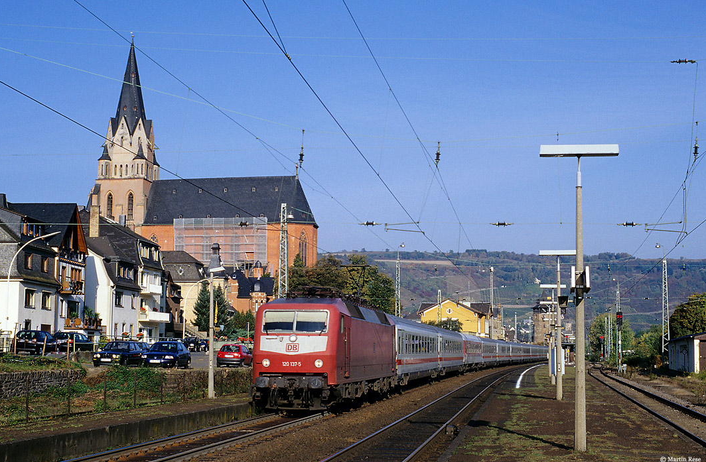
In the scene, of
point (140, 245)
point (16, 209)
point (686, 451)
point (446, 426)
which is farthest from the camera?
point (140, 245)

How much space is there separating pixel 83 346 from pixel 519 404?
30560 millimetres

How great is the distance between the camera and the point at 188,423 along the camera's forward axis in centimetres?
1908

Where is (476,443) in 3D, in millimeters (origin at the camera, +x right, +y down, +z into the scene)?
(2757, 4746, 16627)

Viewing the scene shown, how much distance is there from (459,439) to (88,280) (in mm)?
55446

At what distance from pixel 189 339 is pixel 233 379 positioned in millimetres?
43621

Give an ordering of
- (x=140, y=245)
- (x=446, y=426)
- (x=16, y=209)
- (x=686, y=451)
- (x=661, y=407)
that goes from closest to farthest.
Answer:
(x=686, y=451) < (x=446, y=426) < (x=661, y=407) < (x=16, y=209) < (x=140, y=245)

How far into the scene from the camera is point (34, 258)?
54504 millimetres

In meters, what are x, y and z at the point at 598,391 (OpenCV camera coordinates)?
(12.25, 8.02, 37.26)

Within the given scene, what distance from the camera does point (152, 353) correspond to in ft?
137

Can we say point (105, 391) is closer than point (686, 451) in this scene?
No

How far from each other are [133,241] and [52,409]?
182 ft

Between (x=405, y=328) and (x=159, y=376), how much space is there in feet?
44.8

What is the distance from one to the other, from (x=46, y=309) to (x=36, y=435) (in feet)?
145

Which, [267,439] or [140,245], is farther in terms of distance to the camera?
[140,245]

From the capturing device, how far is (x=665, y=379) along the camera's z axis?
52303 millimetres

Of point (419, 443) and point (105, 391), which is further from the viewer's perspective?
point (105, 391)

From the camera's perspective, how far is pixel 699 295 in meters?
77.0

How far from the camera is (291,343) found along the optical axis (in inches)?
850

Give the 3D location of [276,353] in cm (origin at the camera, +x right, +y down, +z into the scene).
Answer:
(-221, 354, 2158)

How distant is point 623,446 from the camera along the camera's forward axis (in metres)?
16.2

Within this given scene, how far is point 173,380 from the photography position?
24.9 metres

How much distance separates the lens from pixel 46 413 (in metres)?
19.6
